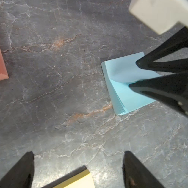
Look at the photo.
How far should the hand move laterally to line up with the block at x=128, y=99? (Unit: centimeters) 7.2 right
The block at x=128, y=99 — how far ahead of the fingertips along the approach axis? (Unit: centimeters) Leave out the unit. 8.6
